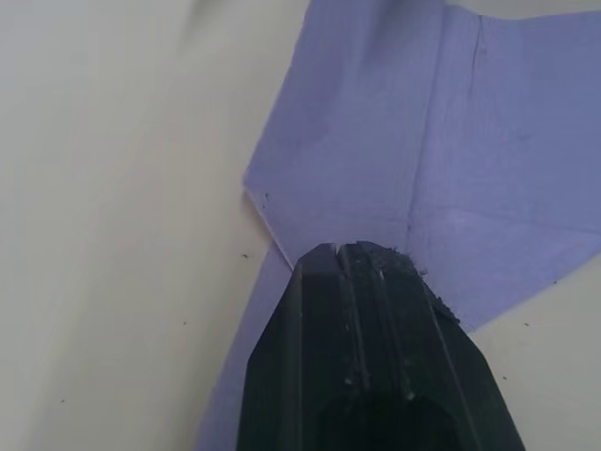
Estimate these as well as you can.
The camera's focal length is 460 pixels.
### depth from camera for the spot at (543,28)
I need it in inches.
~4.7in

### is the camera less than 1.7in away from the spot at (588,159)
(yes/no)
no

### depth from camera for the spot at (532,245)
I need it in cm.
~9.6cm

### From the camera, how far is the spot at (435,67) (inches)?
~4.6in

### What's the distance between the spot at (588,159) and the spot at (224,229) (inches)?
~3.3in

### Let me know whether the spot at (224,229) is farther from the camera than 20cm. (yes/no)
no

